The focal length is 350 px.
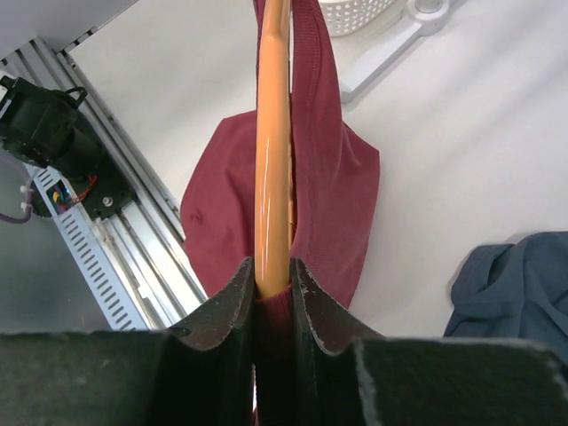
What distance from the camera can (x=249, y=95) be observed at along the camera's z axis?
0.51 meters

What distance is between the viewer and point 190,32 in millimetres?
568

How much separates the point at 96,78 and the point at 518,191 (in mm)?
643

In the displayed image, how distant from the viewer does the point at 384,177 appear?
435 millimetres

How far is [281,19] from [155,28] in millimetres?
537

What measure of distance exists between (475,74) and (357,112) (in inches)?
6.41

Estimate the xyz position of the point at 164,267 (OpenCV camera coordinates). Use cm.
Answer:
(-15.3, 6.6, 44.6)

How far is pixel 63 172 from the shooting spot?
1.564 feet

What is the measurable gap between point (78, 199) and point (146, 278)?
16.1 cm

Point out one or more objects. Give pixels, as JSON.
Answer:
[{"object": "hanger", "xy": [271, 133]}]

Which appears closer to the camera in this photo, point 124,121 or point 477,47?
point 477,47

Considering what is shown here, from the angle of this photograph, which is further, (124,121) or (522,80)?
(124,121)

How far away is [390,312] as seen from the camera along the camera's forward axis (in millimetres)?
386

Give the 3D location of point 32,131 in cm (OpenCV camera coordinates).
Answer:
(-27.9, -9.4, 38.1)

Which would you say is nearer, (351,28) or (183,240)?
(183,240)

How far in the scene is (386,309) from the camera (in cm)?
38.7

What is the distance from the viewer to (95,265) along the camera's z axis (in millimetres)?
462

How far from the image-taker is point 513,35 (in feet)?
1.53
